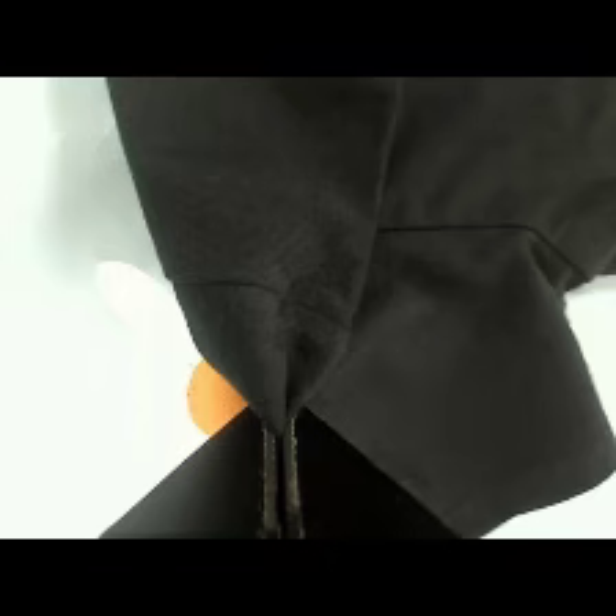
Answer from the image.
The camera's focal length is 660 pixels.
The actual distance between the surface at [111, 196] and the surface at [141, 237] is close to 14 mm.
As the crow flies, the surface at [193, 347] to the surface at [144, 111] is 70 mm.
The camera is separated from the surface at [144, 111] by 174 mm.
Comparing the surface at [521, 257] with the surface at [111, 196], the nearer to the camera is the surface at [111, 196].
